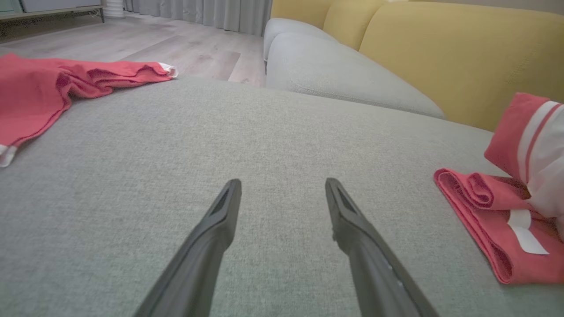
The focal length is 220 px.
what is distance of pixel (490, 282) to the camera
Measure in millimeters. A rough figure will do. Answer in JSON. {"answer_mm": 168}
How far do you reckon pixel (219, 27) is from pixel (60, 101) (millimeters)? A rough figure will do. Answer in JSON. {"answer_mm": 3683}
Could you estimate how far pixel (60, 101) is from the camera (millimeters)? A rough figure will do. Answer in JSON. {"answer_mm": 224}
